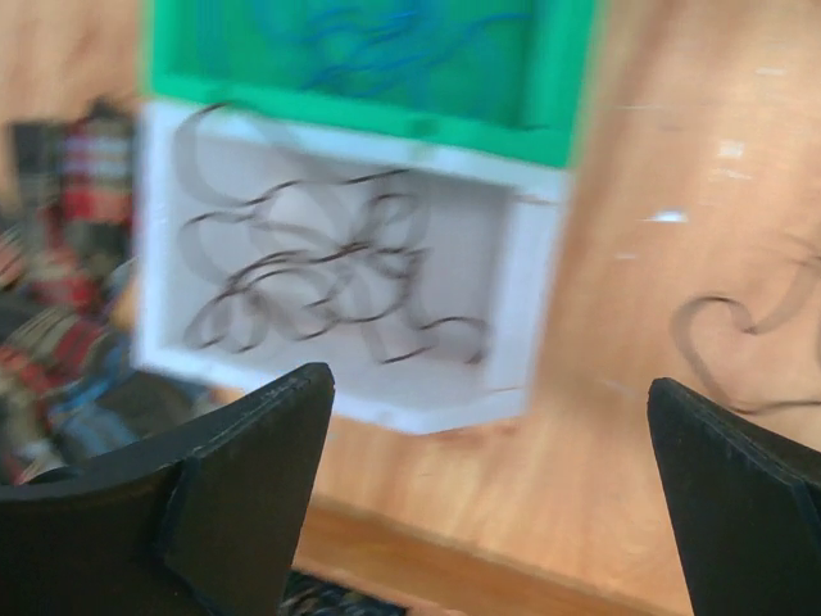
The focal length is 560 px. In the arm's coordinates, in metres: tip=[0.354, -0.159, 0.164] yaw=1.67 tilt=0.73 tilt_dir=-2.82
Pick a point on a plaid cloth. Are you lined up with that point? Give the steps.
Plaid cloth: pixel (44, 397)
Where the gripper would land if lowered straight down: (541, 315)
Offset right in the picture ≈ -0.294 m
Offset up in the picture ≈ -0.062 m
Picture right, in the arm's axes = (cos(yaw), sin(yaw)) = (cos(1.67), sin(1.67)) = (-0.099, 0.995)
Picture up, in the arm's axes = (-sin(yaw), cos(yaw)) = (-0.995, -0.099)
Move = offset right × picture right + offset up × picture up = -0.294 × (-0.099, 0.995) + (-0.062) × (-0.995, -0.099) = (0.091, -0.286) m
Goal = tip + move = (0.354, -0.159) + (0.091, -0.286) = (0.445, -0.445) m
Length of the move = √(0.091² + (-0.286)²) = 0.300 m
Lined up (within 0.02 m)? 0.300 ≥ 0.02, so no
